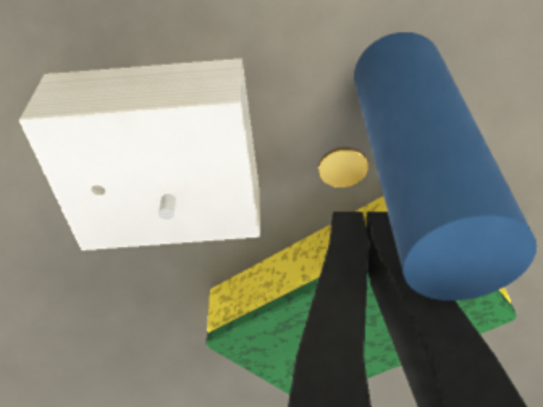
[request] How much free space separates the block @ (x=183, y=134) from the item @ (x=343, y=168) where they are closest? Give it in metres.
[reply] About 0.023 m.
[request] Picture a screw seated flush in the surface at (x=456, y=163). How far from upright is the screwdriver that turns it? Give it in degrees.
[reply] About 90°.
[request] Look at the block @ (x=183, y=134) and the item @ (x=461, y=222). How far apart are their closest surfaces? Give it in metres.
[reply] About 0.035 m.
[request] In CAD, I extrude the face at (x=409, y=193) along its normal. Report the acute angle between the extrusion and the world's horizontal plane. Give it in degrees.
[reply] About 0°.
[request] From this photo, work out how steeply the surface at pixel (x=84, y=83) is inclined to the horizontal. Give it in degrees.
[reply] About 90°.
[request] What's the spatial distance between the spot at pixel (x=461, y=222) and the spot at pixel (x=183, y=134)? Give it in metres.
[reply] About 0.084 m.
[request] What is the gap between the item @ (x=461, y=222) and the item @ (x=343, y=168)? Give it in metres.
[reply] About 0.019 m.
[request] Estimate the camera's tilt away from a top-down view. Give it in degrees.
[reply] About 45°.
